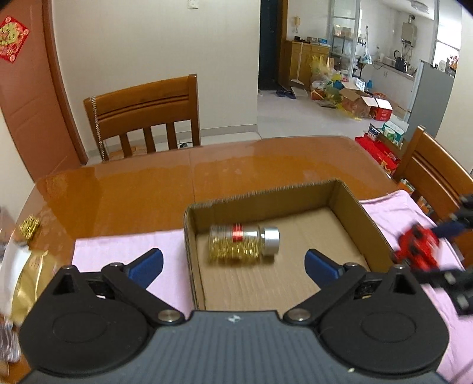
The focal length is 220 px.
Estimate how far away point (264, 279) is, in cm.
27.9
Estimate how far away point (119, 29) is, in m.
1.19
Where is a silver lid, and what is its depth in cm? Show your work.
Pixel: (271, 234)
Edge pixels: (271, 227), (271, 255)
Apparent size = 255 - 227 = 28 px
Actual size ≈ 3.7 cm
Depth = focal length · actual size / apparent size = 220 · 3.7 / 28 = 29.1 cm
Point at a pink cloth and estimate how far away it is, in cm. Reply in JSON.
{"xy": [395, 212], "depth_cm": 36.9}
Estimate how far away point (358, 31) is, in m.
2.46
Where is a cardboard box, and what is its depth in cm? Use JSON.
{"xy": [358, 103], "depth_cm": 247.3}
